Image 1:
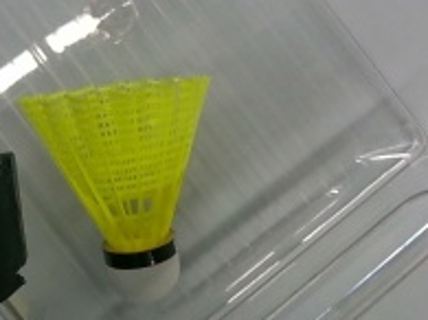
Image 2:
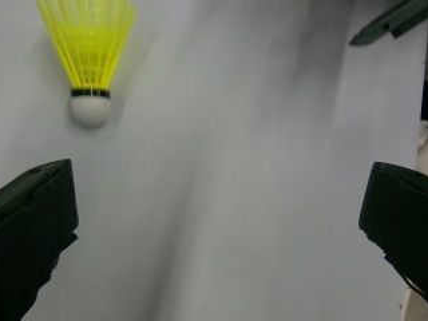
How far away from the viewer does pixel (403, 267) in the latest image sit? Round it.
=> approx. 0.08 meters
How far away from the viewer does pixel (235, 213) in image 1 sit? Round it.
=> approx. 0.20 meters
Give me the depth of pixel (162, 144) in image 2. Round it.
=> approx. 0.21 meters
